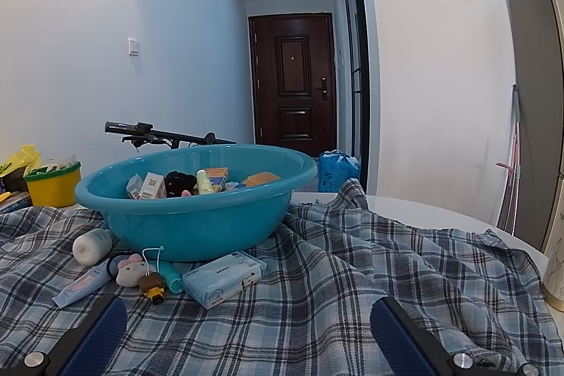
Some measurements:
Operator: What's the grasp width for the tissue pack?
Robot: roughly 4.3 cm
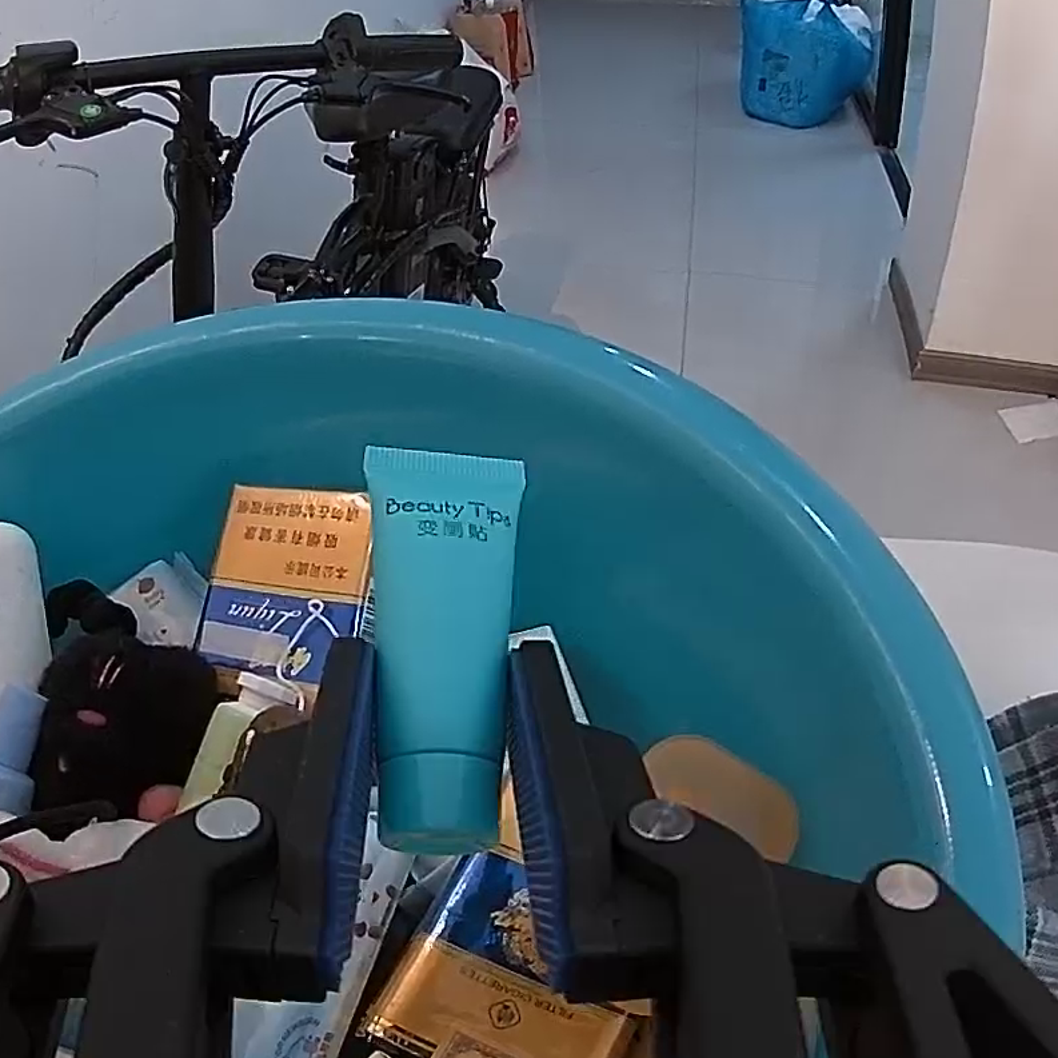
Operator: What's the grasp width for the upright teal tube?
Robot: roughly 1.9 cm
